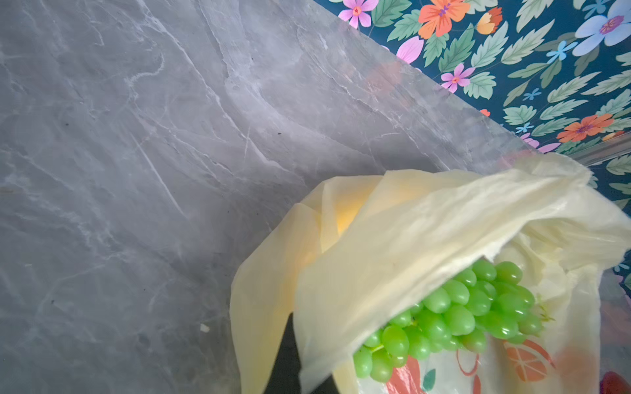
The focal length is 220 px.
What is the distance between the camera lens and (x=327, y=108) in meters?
0.251

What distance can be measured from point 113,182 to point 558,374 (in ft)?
1.208

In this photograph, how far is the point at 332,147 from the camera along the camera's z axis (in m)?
0.231

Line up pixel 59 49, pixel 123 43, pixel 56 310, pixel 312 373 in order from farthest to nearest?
pixel 123 43 → pixel 59 49 → pixel 56 310 → pixel 312 373

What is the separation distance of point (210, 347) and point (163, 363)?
0.023 meters

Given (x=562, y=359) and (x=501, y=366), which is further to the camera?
(x=501, y=366)

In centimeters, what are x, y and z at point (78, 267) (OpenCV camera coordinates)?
(-12.2, 3.5, 11.8)

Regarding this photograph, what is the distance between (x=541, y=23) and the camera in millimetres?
357

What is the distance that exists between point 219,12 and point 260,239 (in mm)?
230

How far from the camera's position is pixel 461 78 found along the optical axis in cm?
44.3

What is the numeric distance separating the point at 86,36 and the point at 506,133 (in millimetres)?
686

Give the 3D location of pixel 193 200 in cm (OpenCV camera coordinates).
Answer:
(-7.9, 0.2, 15.5)

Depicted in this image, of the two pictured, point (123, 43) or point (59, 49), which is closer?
point (59, 49)

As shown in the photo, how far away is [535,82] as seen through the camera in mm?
440

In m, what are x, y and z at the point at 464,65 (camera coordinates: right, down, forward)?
(0.303, -0.237, 0.422)

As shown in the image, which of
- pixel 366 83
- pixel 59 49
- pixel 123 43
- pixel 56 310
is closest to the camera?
pixel 56 310

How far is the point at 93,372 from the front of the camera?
10.7 cm

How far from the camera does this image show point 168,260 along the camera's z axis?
136 millimetres

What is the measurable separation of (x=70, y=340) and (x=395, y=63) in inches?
18.39

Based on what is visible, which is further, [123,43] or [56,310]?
[123,43]

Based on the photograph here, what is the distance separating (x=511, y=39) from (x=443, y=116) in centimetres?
17.0

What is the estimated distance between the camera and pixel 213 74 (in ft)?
0.659

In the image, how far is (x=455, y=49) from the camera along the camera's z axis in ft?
1.306
